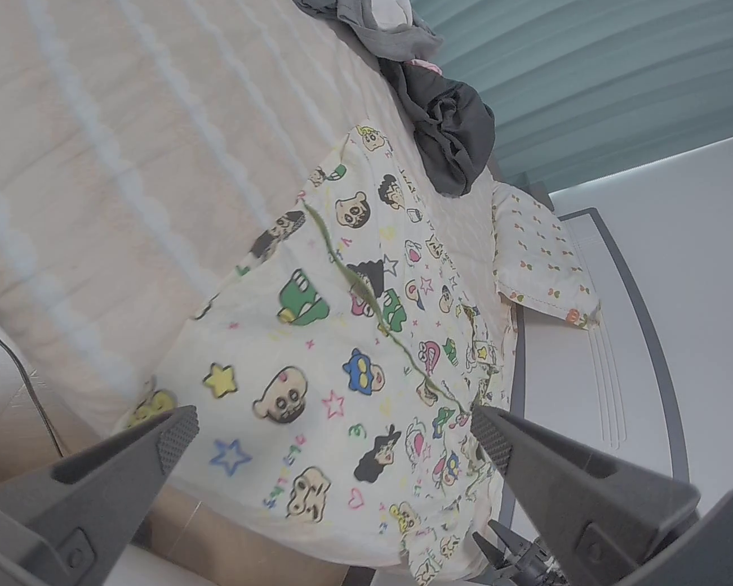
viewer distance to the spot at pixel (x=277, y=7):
28cm
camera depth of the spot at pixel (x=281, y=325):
20cm
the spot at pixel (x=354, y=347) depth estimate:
27cm
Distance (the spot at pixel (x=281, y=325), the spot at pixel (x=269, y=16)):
38cm
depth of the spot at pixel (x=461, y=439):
42cm
